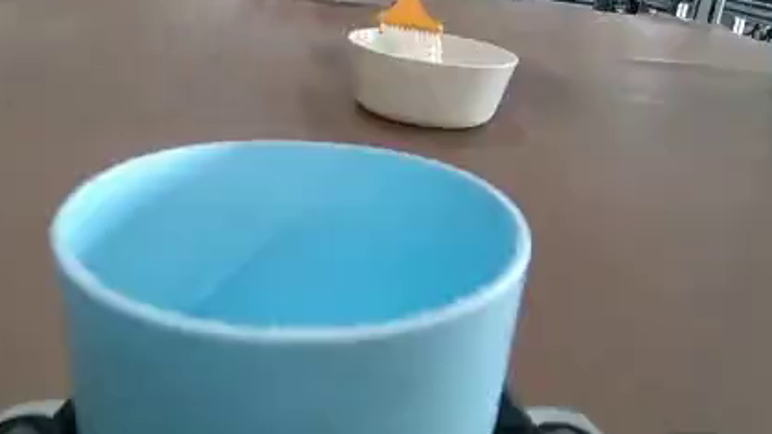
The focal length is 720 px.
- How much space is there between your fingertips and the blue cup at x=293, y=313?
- About 0.021 meters.
